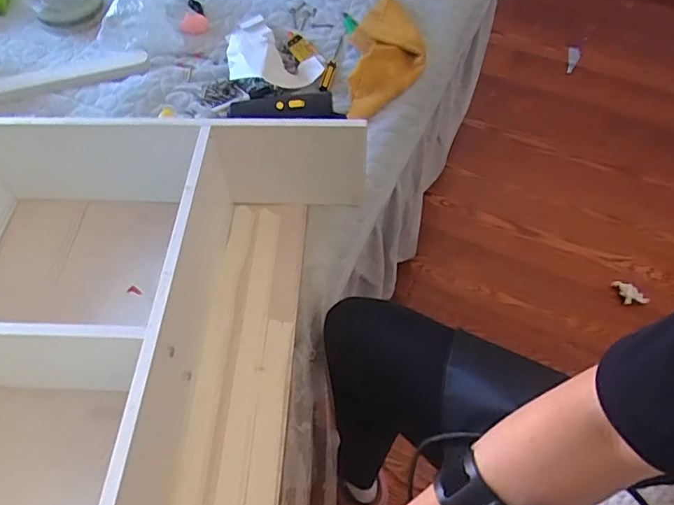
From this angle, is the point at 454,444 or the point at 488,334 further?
the point at 488,334

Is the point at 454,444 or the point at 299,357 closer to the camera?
the point at 454,444

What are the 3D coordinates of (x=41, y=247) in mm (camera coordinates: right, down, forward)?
(-383, -7, 696)

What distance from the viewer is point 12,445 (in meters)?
0.575

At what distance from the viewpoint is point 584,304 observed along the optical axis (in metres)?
1.132

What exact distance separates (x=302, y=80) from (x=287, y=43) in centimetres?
10.1

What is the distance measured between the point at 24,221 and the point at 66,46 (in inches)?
16.04

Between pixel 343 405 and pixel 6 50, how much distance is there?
0.851 metres

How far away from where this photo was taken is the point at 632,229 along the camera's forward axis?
1258mm

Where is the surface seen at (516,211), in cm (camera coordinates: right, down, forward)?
(42.0, -9.7, 126.7)

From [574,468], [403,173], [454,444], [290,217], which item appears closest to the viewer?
[574,468]

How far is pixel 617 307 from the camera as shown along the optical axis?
1.124 meters

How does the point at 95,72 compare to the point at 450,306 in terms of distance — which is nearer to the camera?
the point at 95,72

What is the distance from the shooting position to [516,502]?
1.161 feet

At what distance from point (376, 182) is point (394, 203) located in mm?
101

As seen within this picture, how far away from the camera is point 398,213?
0.920m

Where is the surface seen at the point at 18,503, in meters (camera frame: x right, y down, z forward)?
(-0.320, 0.252, 0.550)

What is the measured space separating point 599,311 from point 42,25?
1207 mm

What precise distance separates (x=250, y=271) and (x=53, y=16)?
25.92 inches

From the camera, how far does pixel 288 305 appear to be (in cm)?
65.6

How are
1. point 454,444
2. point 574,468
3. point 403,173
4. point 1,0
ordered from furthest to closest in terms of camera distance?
point 1,0 → point 403,173 → point 454,444 → point 574,468

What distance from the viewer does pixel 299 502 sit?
53.8cm

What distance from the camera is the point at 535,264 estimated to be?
118.5cm
